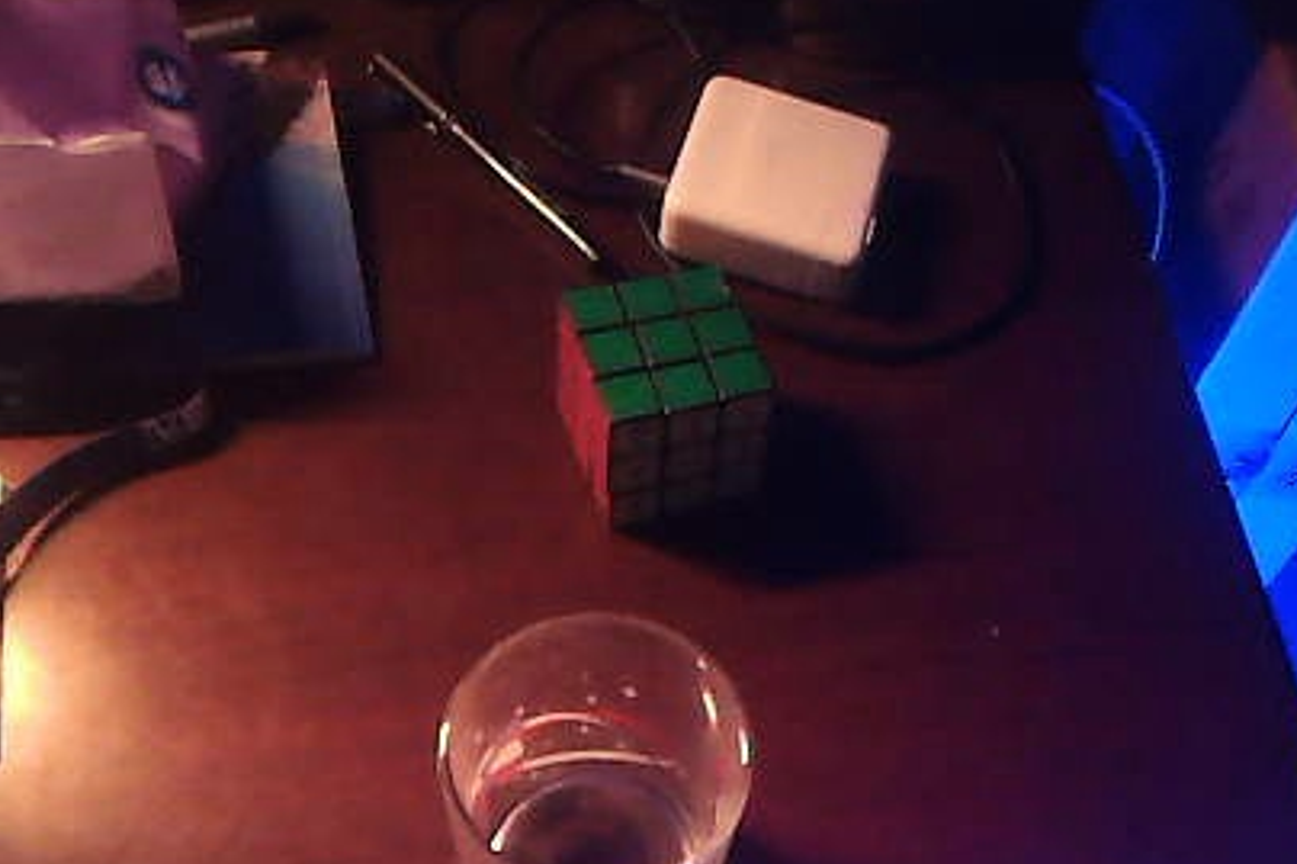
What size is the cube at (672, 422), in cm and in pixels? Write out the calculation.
True span ≈ 7.9 cm
Edges: (633, 280), (696, 506)
Span in the image = sqrt((696 - 633)^2 + (506 - 280)^2) = 235 px
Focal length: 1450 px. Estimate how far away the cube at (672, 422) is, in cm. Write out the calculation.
Depth = focal length * true span / span in the image = 1450 * 7.9 / 235 = 48.7 cm
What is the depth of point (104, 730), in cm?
45.0
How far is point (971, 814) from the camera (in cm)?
48.0
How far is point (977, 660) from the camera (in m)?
0.510
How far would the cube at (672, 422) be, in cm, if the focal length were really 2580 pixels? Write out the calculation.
Depth = focal length * true span / span in the image = 2580 * 7.9 / 235 = 86.7 cm
